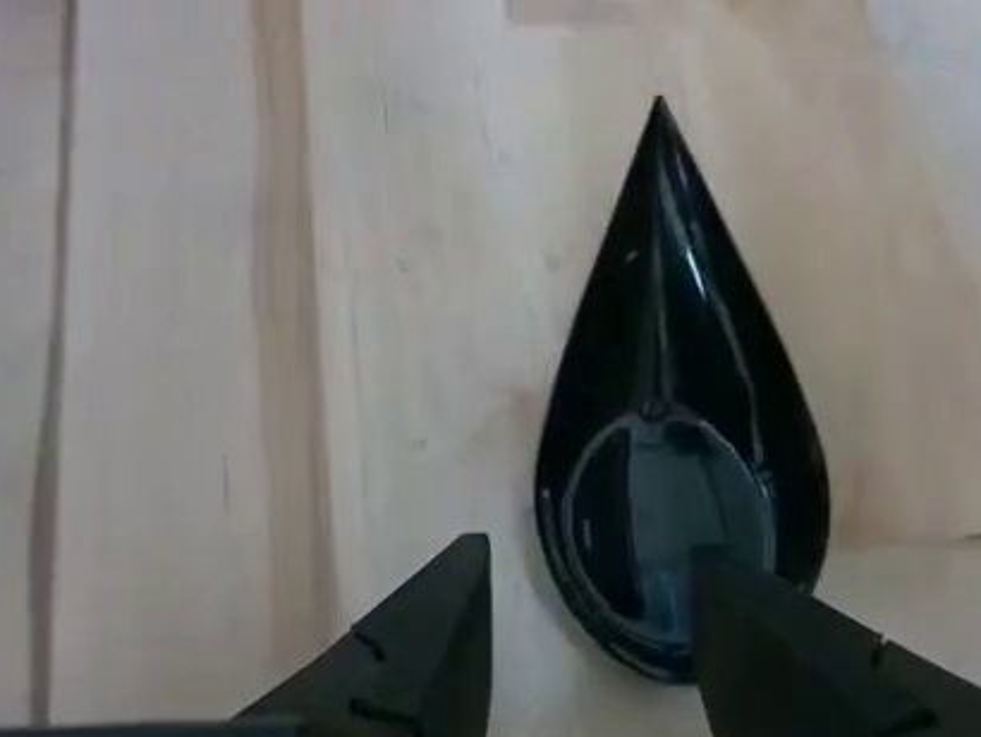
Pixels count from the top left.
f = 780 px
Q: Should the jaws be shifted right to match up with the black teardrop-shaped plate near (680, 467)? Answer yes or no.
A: yes
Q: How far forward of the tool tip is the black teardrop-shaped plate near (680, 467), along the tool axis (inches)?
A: 0.7
